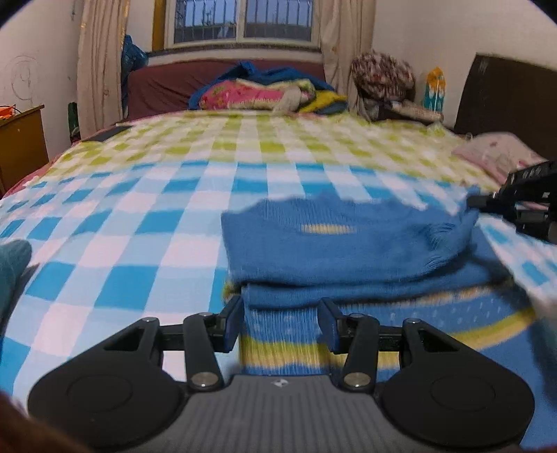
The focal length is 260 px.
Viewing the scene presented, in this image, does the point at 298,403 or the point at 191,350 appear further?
the point at 191,350

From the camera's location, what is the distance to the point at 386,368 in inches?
6.06

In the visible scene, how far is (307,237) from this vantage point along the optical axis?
0.269 metres

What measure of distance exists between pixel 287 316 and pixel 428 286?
5.33 inches

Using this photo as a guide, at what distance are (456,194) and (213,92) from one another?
1.606 metres

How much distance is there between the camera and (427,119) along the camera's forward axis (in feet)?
4.096

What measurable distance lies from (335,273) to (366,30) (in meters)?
2.357

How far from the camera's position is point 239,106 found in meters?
1.416

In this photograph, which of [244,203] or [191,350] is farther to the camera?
[244,203]

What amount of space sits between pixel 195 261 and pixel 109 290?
9.2cm

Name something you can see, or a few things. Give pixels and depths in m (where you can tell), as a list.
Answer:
- checked bed cover (139, 216): 0.306 m
- wooden cabinet (21, 143)
- teal cloth (12, 265)
- pink pillow (494, 153): 0.653 m
- small blue knitted sweater (341, 254): 0.248 m

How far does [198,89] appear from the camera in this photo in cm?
161.3

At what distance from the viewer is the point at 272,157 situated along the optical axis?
52.0 cm

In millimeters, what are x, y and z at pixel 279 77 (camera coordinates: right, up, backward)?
(-13, 1157, -1562)

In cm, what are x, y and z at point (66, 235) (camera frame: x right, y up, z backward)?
(-29.2, 1.0, -26.5)

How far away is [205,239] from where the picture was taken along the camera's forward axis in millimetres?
275

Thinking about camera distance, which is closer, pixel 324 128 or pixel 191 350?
pixel 191 350

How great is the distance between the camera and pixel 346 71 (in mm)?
1665
